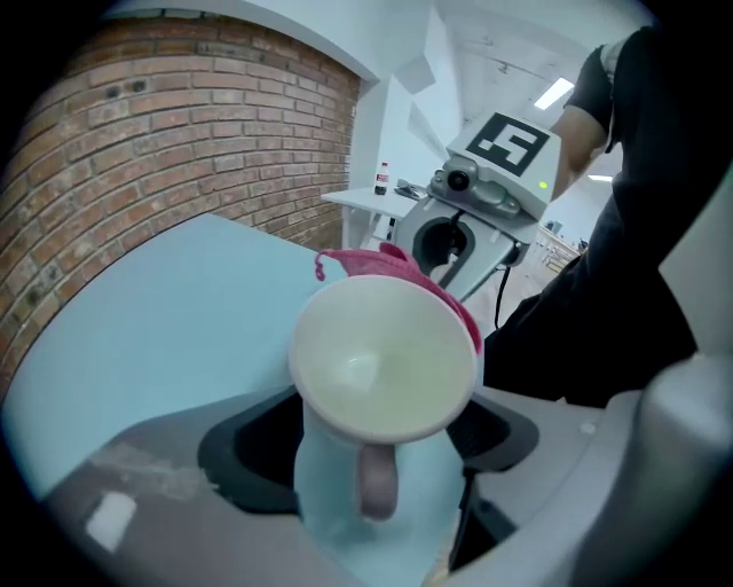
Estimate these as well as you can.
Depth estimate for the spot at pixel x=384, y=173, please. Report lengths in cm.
That's 70.3 cm.
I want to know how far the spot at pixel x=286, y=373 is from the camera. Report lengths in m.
Somewhere near 0.134 m.
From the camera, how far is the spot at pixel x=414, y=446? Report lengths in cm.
The spot at pixel x=414, y=446 sits about 10.5 cm away.
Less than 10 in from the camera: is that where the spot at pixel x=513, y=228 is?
yep
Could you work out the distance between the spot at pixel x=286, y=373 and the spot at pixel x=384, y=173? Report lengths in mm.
The distance is about 875 mm.
